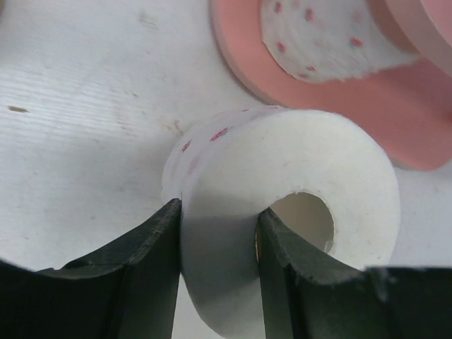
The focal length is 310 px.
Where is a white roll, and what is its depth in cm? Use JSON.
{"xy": [265, 153], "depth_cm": 11.9}
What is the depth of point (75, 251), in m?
0.264
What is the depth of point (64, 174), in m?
0.255
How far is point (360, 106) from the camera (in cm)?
33.9
